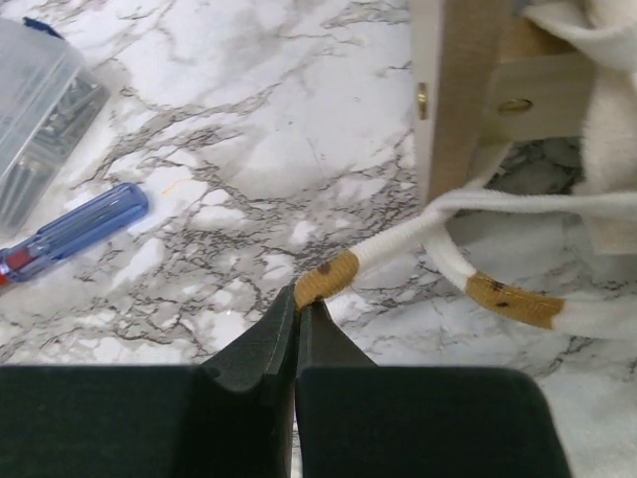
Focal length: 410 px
which farther point (608, 148) or point (388, 32): Point (388, 32).
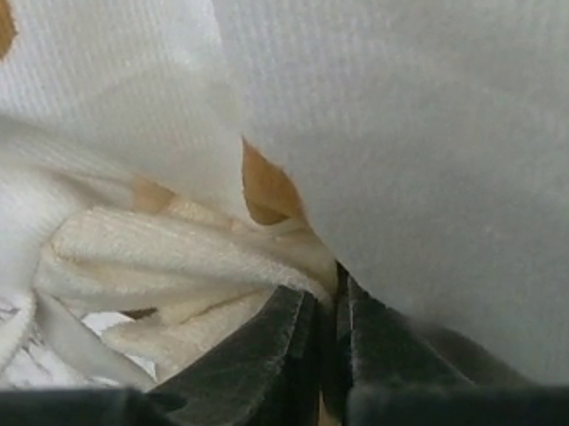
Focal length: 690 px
which farther point (102, 247) or point (114, 63): Point (102, 247).
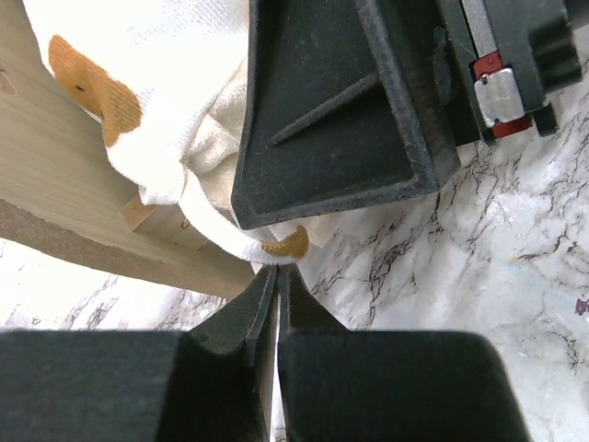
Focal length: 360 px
which farther point (78, 15) or point (474, 316): Point (474, 316).
